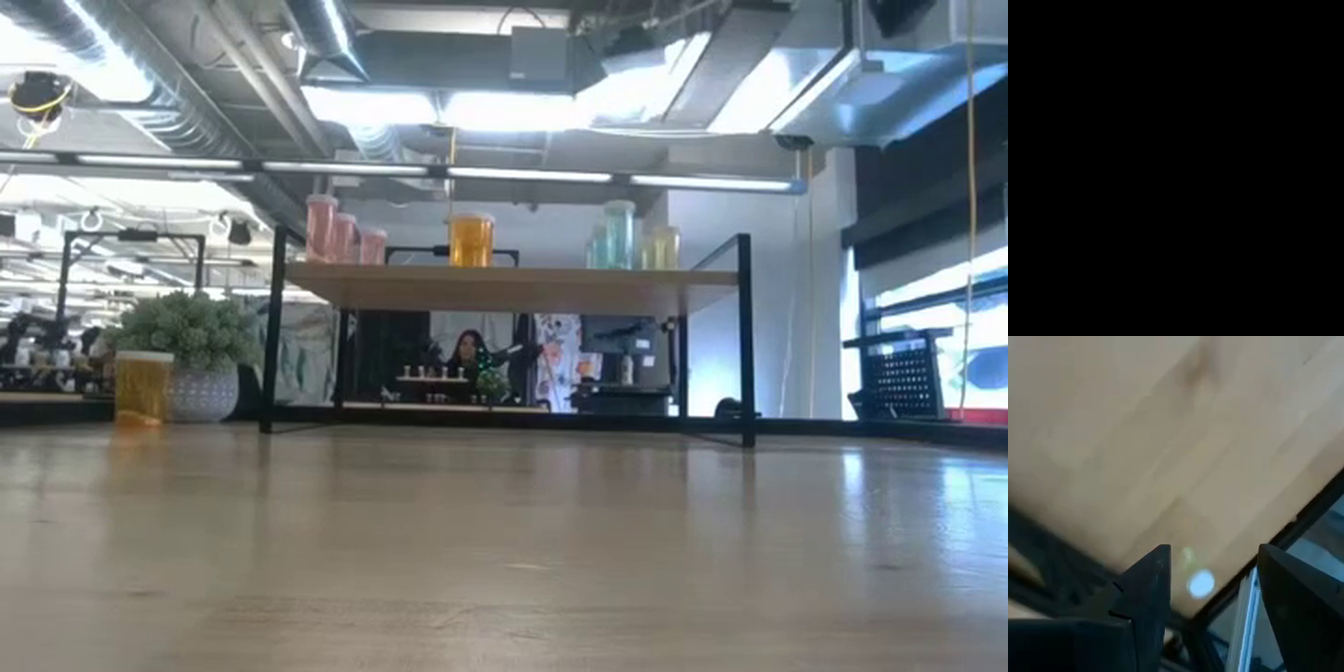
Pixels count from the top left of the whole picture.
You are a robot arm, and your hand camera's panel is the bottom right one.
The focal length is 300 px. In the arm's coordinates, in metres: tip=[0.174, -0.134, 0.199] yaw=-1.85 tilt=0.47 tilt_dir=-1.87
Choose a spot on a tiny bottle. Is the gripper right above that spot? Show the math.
Tiny bottle: pixel (1200, 582)
Where the gripper would land: (1094, 459)
Gap right in the image ≈ 0.115 m
Gap up in the image ≈ -0.169 m
Image right, in the arm's axes = (cos(yaw), sin(yaw)) = (cos(-1.85), sin(-1.85)) = (-0.276, -0.961)
Image up, in the arm's axes = (-sin(yaw), cos(yaw)) = (0.961, -0.276)
Move = gap right * image right + gap up * image up = 0.115 * (-0.276, -0.961) + (-0.169) * (0.961, -0.276) = (-0.194, -0.064) m
New position = tip + move = (0.174, -0.134) + (-0.194, -0.064) = (-0.020, -0.198) m
Length of the move = sqrt((-0.194)^2 + (-0.064)^2) = 0.204 m
Lined up (within 0.02 m)? 0.204 >= 0.02, so no
